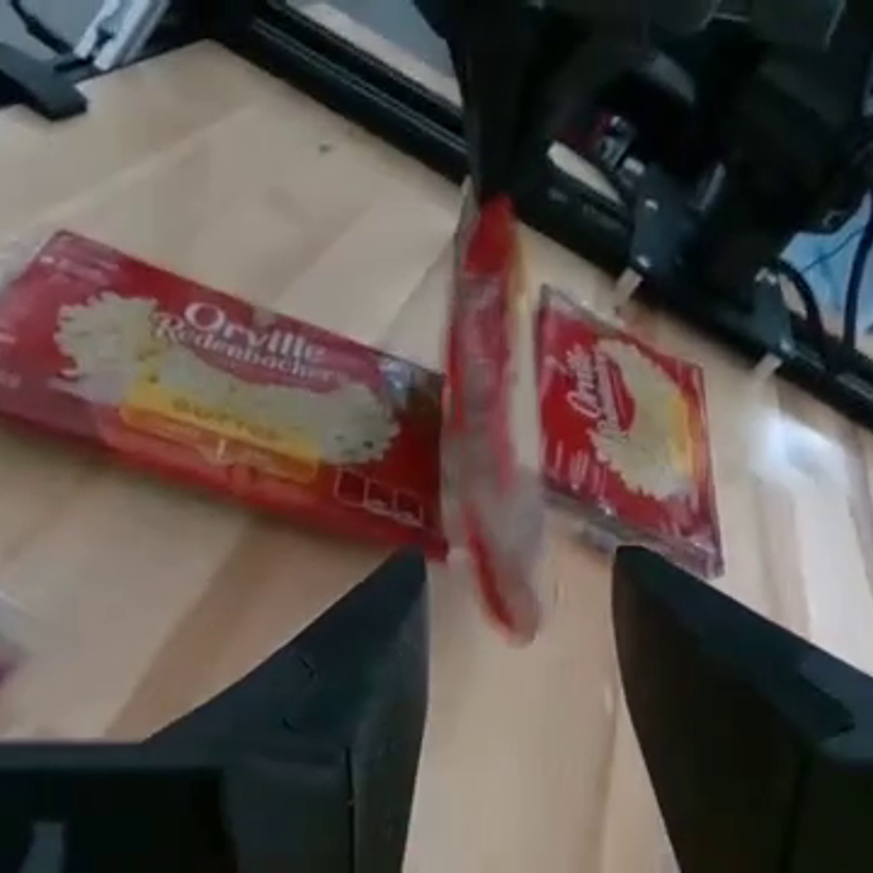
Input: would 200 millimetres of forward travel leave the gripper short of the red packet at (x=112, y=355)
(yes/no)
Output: no
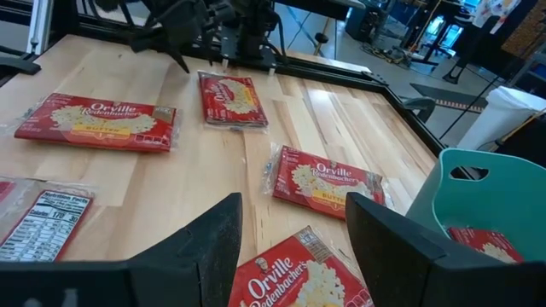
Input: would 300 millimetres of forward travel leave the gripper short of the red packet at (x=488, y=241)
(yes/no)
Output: no
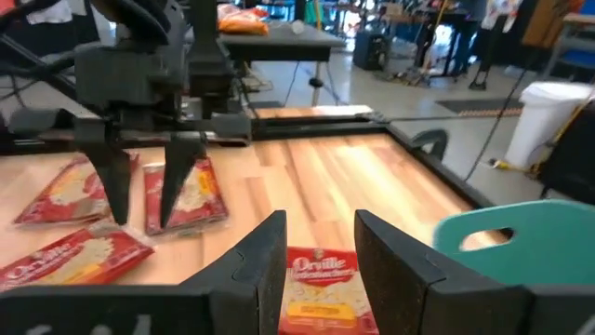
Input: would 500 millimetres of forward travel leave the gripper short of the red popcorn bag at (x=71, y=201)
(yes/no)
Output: no
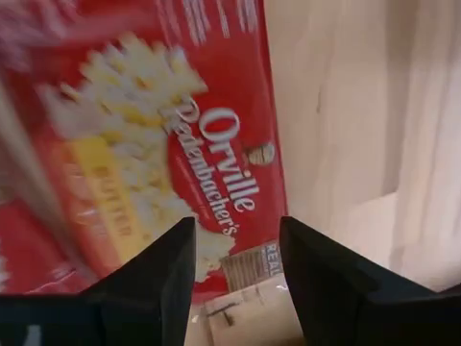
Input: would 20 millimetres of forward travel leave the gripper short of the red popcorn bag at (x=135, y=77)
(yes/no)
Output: yes
